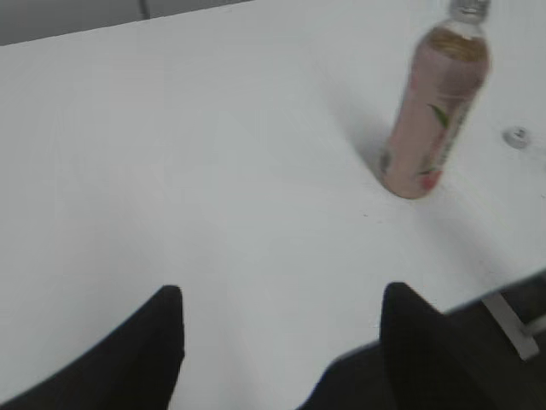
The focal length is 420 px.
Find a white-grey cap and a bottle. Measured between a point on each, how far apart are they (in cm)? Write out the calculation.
White-grey cap: pixel (463, 13), depth ≈ 31.1 cm
Bottle: pixel (450, 67), depth ≈ 32.1 cm
Gap in the image plane ≈ 3.7 cm
Depth gap = 32.1 - 31.1 = 1.0 cm
Distance = √(gap in the image plane² + depth gap²) = √(3.7² + 1.0²) = 3.8 cm
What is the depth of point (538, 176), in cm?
46.7
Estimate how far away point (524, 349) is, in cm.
100.0
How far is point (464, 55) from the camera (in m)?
0.315
